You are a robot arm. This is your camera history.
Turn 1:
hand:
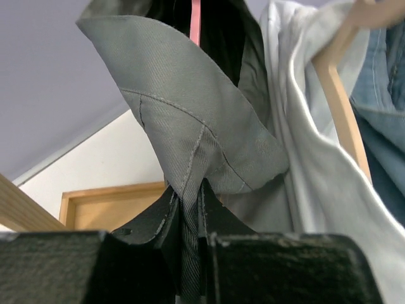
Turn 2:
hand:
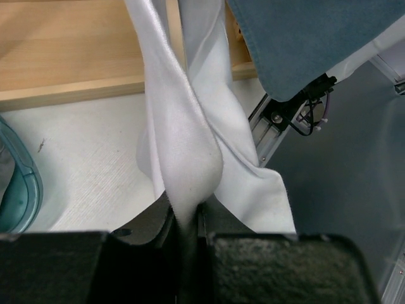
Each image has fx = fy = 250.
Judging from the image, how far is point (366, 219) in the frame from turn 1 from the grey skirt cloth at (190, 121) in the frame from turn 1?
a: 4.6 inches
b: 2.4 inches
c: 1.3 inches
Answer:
a: 4.6 inches
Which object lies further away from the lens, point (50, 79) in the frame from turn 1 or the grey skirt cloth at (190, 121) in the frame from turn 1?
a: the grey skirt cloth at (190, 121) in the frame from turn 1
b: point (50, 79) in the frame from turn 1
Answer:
b: point (50, 79) in the frame from turn 1
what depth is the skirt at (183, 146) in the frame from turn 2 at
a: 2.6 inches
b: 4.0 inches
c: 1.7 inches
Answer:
b: 4.0 inches
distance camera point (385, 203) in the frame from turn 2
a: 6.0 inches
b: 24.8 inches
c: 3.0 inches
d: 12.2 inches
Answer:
b: 24.8 inches
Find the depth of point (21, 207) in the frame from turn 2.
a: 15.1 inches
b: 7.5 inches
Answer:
a: 15.1 inches
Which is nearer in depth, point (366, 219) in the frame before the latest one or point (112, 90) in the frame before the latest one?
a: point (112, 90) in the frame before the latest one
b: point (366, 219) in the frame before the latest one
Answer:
b: point (366, 219) in the frame before the latest one
